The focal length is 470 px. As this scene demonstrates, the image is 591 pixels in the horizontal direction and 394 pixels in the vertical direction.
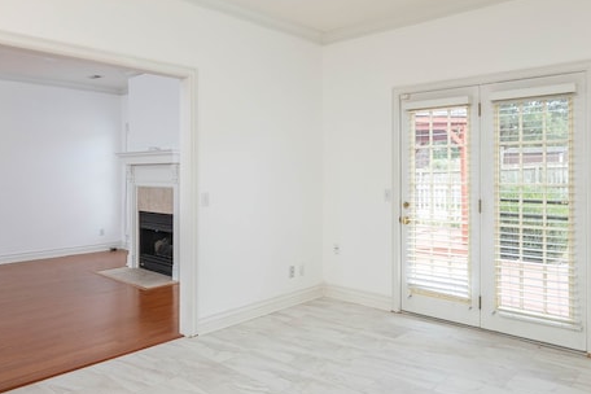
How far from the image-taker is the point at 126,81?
7.74m

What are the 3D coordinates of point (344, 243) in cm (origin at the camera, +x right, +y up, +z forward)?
(52, -49, 511)

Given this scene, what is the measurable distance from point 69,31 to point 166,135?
3.50 metres

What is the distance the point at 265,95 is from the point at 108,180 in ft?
16.0

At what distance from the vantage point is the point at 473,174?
409cm

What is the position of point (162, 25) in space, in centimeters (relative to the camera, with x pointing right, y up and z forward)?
(-106, 137, 373)

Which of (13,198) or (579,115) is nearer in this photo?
(579,115)

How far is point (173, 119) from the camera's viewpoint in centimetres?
652

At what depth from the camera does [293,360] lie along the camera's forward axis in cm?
355

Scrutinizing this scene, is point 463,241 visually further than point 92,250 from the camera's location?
No

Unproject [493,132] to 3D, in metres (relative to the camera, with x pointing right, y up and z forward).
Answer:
(1.67, 0.54, 3.95)

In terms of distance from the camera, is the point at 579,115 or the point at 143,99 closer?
the point at 579,115

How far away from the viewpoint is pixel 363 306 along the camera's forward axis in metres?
4.89

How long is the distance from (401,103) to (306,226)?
162cm

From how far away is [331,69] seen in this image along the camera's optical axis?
513 cm

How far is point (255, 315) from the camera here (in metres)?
4.56

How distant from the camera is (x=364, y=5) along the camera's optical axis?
419 centimetres

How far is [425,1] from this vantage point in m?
4.07

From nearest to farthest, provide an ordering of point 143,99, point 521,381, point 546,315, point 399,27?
point 521,381 < point 546,315 < point 399,27 < point 143,99

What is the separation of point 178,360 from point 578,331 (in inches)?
118

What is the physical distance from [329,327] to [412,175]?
1594mm

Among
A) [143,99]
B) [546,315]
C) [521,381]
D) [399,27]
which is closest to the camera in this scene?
[521,381]

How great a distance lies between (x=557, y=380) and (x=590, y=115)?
74.2 inches
